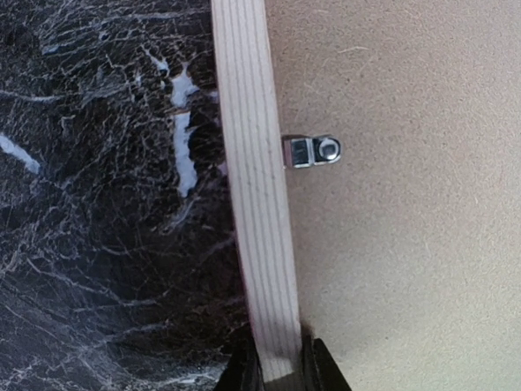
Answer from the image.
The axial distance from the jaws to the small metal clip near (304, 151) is 2.4 cm.
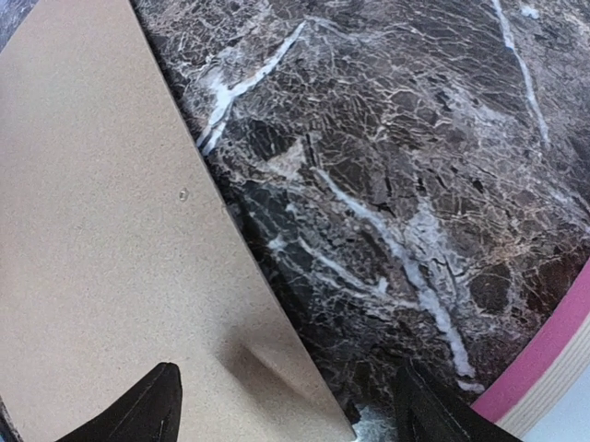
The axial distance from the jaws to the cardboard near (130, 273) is 4.3 cm.
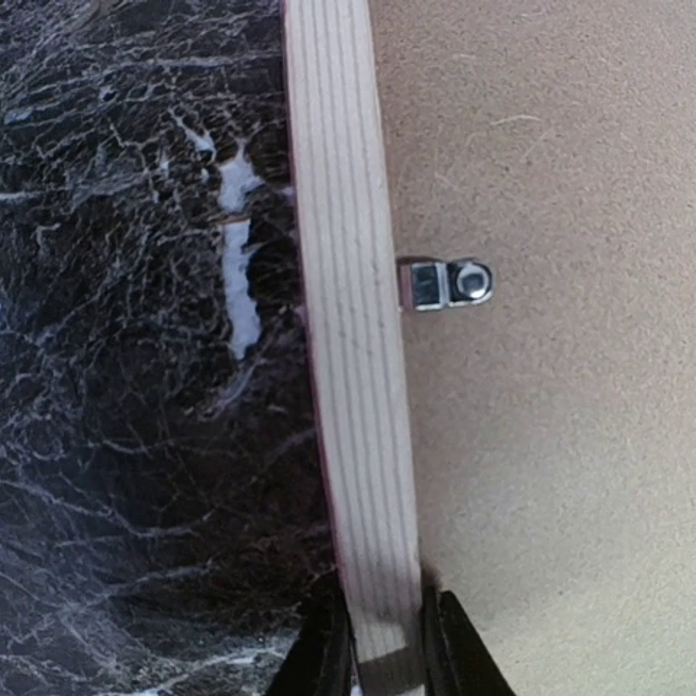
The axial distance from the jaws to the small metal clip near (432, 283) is 2.4 cm.
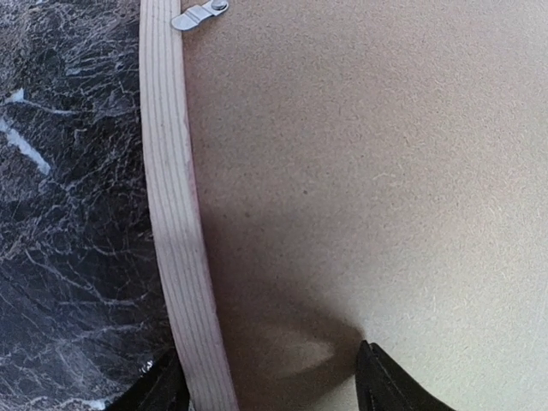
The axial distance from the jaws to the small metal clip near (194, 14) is 4.9 cm.
